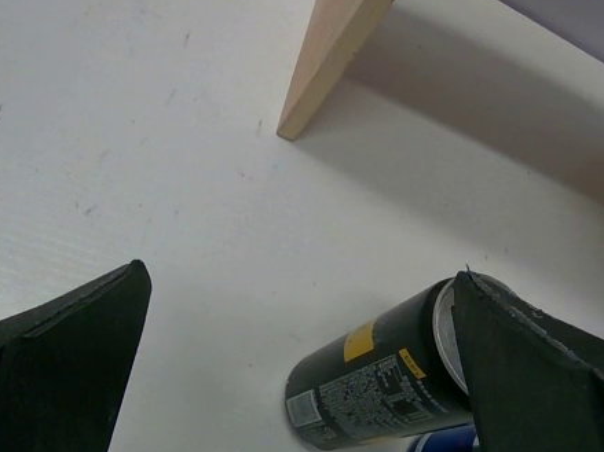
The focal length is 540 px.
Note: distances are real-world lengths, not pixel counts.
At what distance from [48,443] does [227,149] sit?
0.289 metres

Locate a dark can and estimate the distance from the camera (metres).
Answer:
(377, 379), 0.225 metres

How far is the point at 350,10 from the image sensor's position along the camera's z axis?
11.83 inches

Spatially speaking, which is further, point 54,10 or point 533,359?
point 54,10

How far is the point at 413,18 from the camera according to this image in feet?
1.701

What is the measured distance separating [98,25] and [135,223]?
0.498 feet

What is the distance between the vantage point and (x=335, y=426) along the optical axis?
0.875ft

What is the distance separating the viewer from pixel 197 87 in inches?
15.17

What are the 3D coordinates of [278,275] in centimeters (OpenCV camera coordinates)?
(-1.5, 3.2, 34.8)

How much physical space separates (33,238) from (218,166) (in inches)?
4.77

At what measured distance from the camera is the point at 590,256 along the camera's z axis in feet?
1.568

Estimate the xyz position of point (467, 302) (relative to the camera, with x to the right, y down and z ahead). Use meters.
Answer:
(0.042, 0.019, 0.135)

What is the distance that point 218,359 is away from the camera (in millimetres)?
312

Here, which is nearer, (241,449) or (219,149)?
(241,449)

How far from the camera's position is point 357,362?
0.791 ft

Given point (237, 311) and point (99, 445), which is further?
point (237, 311)

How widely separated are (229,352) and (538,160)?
0.357m

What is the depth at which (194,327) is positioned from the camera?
314 mm
